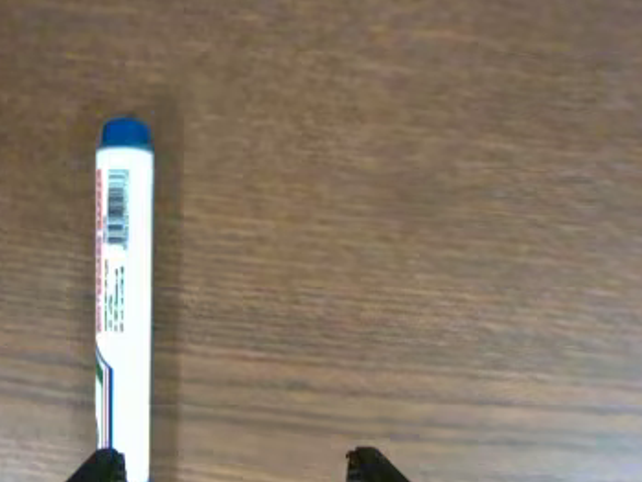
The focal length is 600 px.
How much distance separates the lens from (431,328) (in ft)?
0.575

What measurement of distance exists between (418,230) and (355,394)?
50 mm

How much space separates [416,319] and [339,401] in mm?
32

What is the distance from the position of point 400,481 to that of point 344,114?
0.118 meters

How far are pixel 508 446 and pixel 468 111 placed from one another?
0.096 m

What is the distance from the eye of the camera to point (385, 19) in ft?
0.588

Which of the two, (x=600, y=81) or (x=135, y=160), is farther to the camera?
(x=600, y=81)

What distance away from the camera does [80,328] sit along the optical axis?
16.8 centimetres

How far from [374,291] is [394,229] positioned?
0.062 ft

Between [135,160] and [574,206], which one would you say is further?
[574,206]

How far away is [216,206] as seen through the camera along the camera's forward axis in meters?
0.173

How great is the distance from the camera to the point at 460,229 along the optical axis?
17.7 cm

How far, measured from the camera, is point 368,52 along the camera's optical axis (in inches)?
7.02

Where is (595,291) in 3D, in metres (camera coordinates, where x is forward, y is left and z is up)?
(0.179, -0.077, -0.015)

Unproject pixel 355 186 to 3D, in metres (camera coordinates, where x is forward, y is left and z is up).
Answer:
(0.176, -0.009, 0.015)

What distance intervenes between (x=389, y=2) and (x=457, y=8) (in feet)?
0.064

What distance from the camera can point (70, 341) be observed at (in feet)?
0.551

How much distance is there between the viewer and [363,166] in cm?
17.6

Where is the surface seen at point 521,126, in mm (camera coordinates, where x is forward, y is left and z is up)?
(180, -56, 33)

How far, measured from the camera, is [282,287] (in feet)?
0.567
